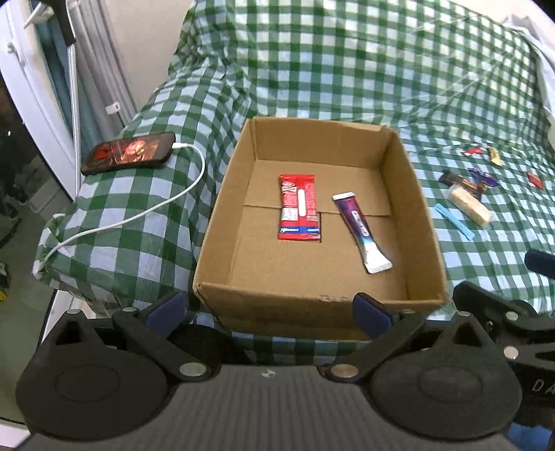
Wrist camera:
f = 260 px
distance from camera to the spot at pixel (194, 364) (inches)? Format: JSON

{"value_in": 2.4}

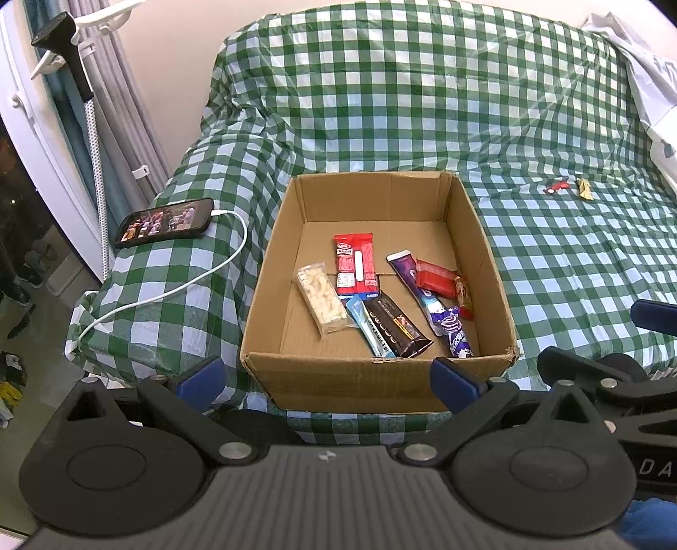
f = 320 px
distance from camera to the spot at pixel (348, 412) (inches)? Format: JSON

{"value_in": 14.4}

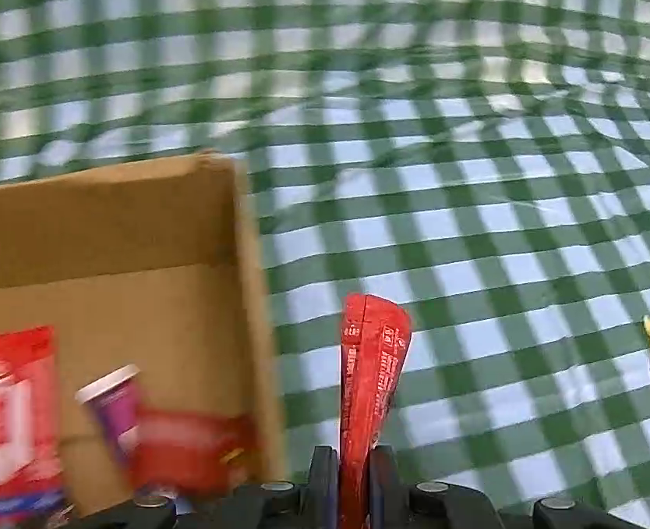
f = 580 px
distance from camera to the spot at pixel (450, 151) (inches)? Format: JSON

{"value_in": 21.3}

